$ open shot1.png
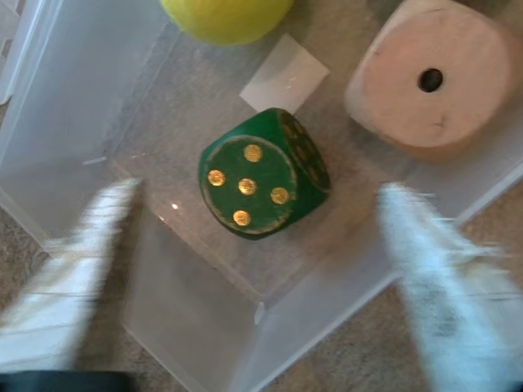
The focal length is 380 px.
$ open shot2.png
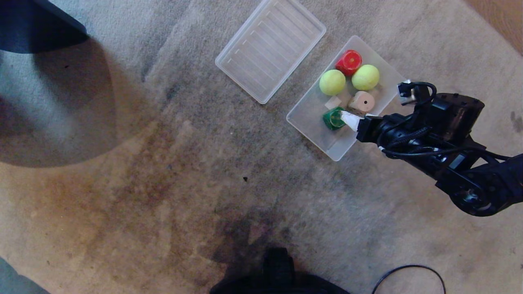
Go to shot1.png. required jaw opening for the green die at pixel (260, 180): 0.066 meters
